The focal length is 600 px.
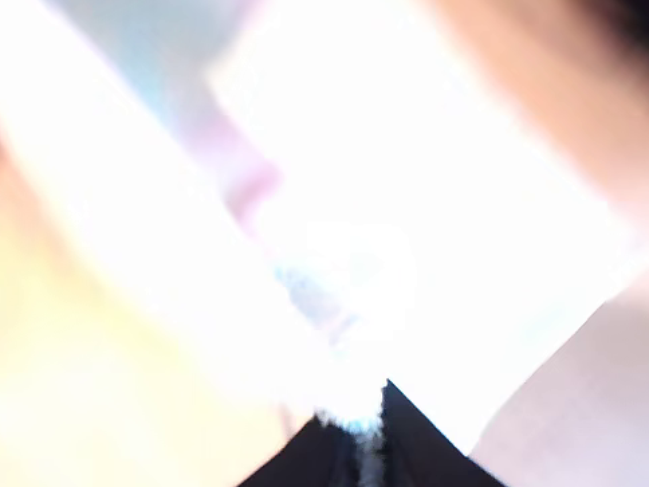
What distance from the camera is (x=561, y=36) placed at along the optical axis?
26.6cm

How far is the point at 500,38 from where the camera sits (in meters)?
0.265

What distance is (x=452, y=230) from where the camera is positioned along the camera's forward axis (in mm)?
249

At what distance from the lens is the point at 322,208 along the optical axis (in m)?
0.250

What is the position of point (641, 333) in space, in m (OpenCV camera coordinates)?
(0.132, 0.037, 0.245)

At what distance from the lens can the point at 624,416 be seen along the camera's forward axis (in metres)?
0.239

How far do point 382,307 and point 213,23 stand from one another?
136mm

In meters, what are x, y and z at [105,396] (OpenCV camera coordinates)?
(-0.083, 0.058, 0.235)

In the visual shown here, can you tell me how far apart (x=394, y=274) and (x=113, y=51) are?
14.5cm

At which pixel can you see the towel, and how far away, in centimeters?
(364, 267), 24.7 centimeters

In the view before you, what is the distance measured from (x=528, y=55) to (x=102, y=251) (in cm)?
19.6

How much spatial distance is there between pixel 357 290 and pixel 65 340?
11.4 centimetres

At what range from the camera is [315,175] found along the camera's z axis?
25.2 cm

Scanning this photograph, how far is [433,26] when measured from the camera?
10.37 inches

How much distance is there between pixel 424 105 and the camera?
0.256m
